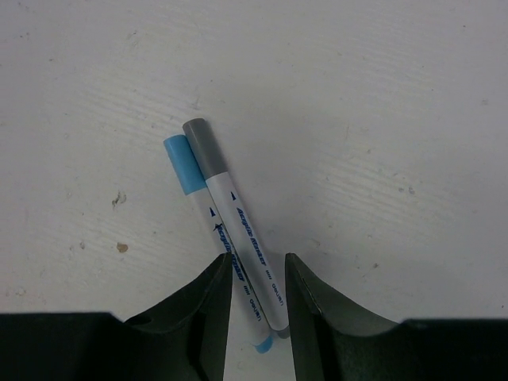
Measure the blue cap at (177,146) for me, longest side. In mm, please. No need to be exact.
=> The overall length of the blue cap at (177,146) works out to 30 mm.
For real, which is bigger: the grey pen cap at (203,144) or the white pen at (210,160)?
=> Between the grey pen cap at (203,144) and the white pen at (210,160), the physically larger object is the white pen.
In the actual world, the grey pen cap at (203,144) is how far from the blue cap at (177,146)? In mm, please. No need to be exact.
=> The 3D distance between the grey pen cap at (203,144) and the blue cap at (177,146) comes to 14 mm.
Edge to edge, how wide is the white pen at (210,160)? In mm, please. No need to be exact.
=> The true width of the white pen at (210,160) is 12 mm.
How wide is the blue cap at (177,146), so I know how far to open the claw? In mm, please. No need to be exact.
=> The width of the blue cap at (177,146) is 11 mm.
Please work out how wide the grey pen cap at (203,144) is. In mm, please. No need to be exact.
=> To grasp the grey pen cap at (203,144), the gripper must open about 13 mm.
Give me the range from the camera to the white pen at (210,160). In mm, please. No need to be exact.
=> The camera sees the white pen at (210,160) at a depth of 156 mm.
